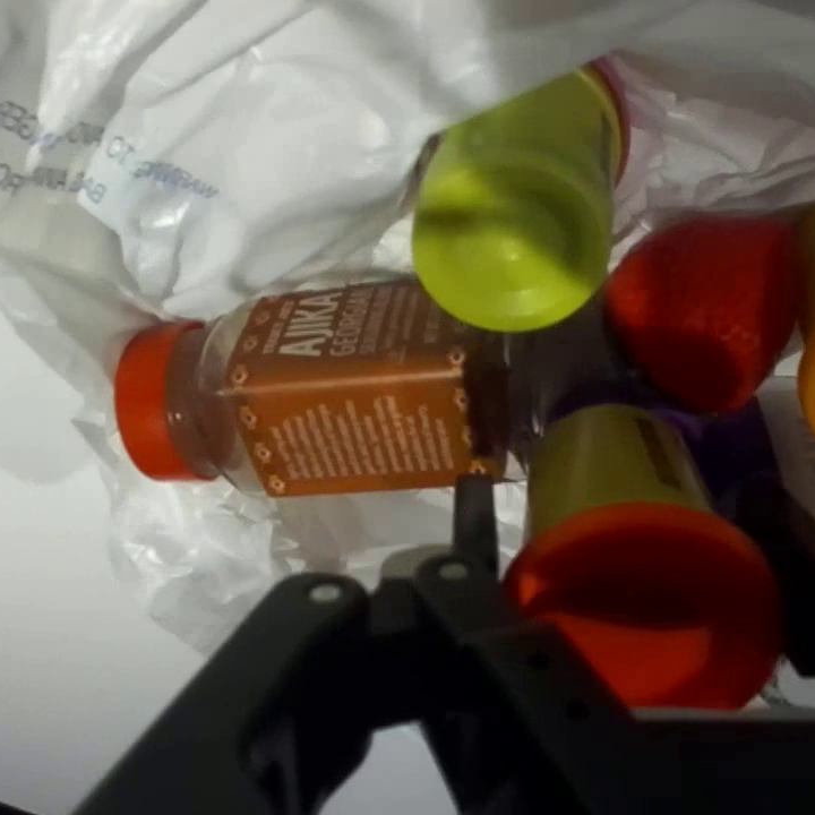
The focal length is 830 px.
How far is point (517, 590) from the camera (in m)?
0.14
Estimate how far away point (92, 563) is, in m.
0.33
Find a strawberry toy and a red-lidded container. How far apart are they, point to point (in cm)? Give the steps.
Strawberry toy: at (702, 311), depth ≈ 17.8 cm
Red-lidded container: at (645, 606), depth ≈ 14.4 cm
Gap across the image ≈ 5.9 cm
Depth gap = 17.8 − 14.4 = 3.4 cm
Distance = √(gap across the image² + depth gap²) = √(5.9² + 3.4²) = 6.8 cm
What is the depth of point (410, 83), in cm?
15.9
